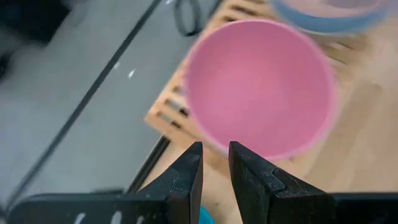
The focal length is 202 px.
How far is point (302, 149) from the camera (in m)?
0.176
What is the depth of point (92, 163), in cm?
149.9
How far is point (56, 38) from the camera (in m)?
1.926
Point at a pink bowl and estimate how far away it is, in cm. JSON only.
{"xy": [261, 87], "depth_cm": 23.7}
